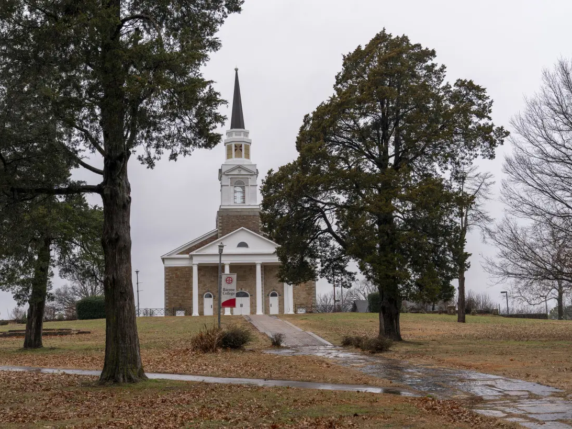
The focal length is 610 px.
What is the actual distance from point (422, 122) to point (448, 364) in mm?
9838

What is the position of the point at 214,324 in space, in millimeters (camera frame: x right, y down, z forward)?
(-2651, 4074, 22579)

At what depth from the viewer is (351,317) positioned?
39.9 meters

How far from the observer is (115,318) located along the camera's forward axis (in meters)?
12.6

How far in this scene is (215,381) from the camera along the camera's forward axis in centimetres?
1298

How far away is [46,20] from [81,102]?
209 cm

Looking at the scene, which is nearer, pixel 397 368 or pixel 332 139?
pixel 397 368

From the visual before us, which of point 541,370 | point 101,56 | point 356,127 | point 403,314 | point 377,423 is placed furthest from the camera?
point 403,314

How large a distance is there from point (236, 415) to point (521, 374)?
24.8ft

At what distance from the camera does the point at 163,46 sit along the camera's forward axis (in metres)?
11.9

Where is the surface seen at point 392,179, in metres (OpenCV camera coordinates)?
(3.81, -1.24, 21.80)

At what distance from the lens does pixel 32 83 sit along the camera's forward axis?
12.7 metres

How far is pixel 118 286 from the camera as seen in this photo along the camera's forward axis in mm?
12598

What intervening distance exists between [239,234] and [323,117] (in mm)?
29188

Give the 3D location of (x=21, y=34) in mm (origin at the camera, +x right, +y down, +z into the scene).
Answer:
(-5441, -3701, 12548)

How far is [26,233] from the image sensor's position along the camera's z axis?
57.8 ft

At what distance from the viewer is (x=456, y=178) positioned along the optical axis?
23912 mm

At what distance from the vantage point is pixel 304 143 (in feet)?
81.1

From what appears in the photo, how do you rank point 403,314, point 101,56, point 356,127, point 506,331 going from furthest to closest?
point 403,314 > point 506,331 > point 356,127 > point 101,56

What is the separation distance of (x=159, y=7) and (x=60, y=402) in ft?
28.4

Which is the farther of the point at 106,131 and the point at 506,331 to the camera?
the point at 506,331

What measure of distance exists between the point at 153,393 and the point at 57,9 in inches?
306
